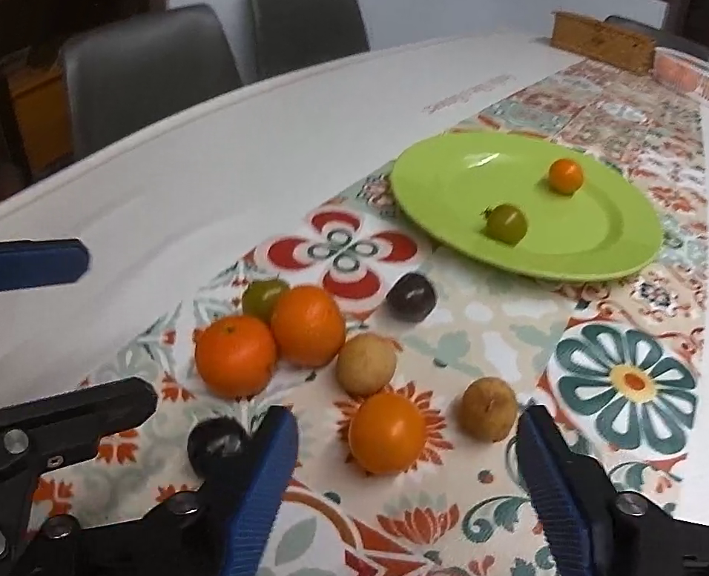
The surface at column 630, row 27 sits 100.3 centimetres from the camera.
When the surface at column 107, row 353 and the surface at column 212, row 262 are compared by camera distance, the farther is the surface at column 212, row 262.
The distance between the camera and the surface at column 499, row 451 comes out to 19.0 centimetres.
